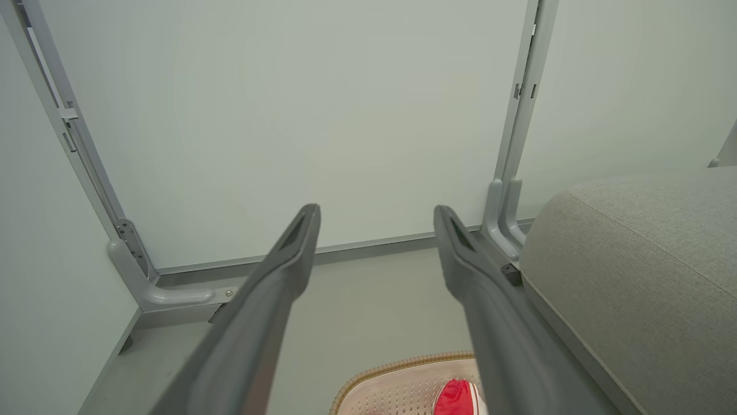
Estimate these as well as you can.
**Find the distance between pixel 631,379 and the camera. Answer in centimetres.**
40.5cm.

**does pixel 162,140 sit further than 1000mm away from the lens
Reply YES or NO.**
NO.

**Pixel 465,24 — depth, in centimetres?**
60.6cm.

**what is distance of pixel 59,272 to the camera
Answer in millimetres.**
412mm.

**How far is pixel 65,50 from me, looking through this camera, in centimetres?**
46.5cm.

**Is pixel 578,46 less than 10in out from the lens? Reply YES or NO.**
NO.

